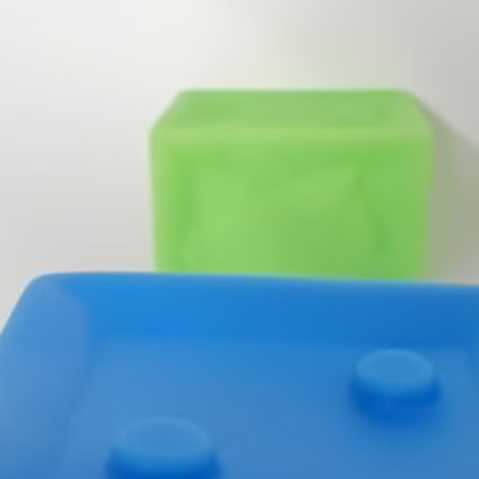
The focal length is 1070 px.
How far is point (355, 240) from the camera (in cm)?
20.7
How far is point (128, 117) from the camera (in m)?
0.25
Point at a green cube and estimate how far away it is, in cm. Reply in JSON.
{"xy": [297, 183], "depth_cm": 20.4}
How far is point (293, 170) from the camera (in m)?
0.20
